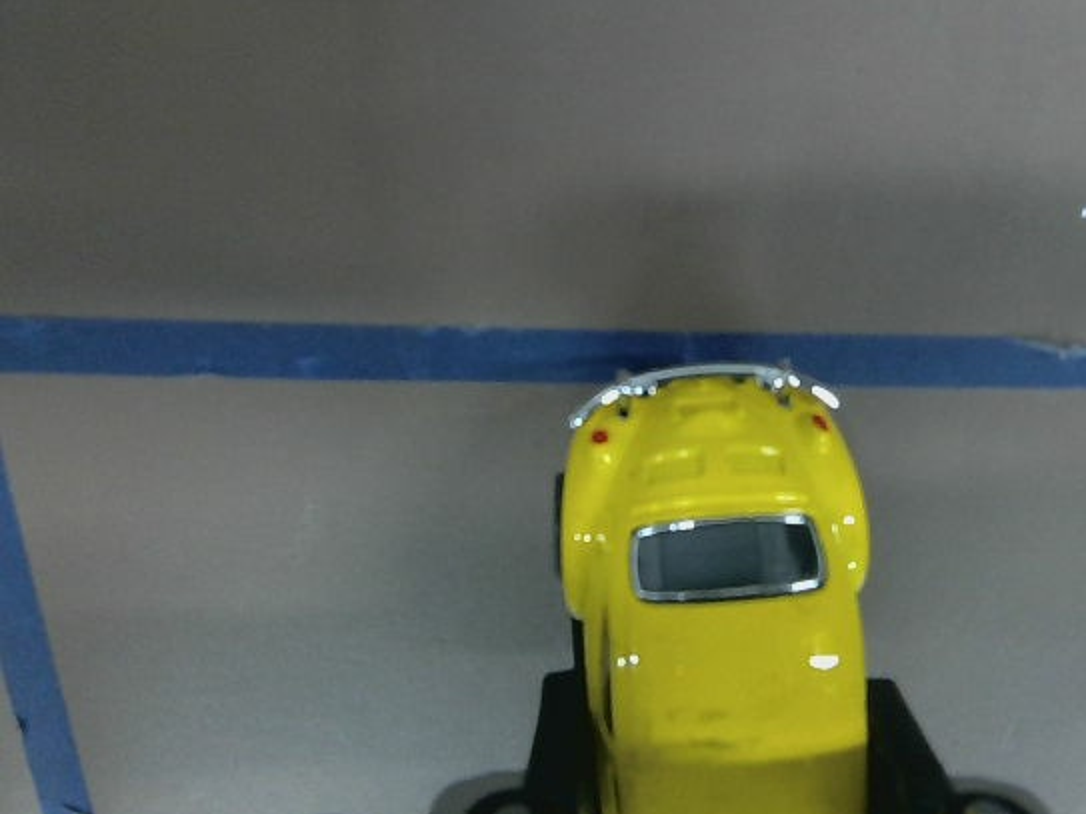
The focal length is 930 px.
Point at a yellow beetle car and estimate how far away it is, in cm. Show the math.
Position in the image: (717, 545)
Edges: (579, 620), (859, 620)
Size in the image = 859 - 579 = 280 px
Real size ≈ 4.0 cm
Distance = focal length * real size / size in the image = 930 * 4.0 / 280 = 13.3 cm
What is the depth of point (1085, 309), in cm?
16.4
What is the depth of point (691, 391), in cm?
14.3
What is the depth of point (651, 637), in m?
0.13
